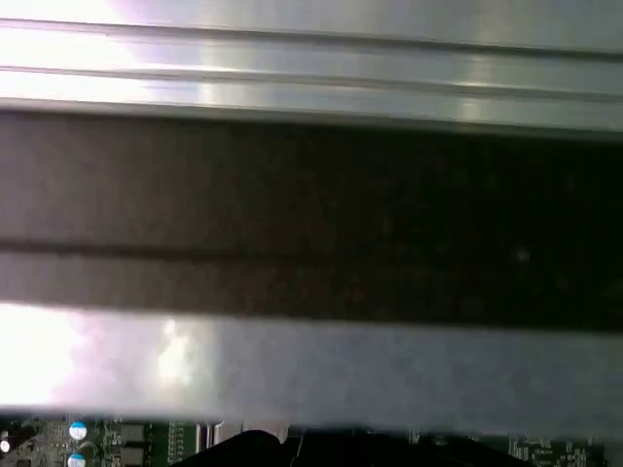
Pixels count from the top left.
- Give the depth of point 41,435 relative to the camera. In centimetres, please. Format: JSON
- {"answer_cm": 17.2}
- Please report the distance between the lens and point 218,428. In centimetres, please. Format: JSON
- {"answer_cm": 16.8}
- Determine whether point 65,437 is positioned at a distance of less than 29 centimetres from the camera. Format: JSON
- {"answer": true}
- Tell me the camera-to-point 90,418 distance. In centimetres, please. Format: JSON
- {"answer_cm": 17.0}
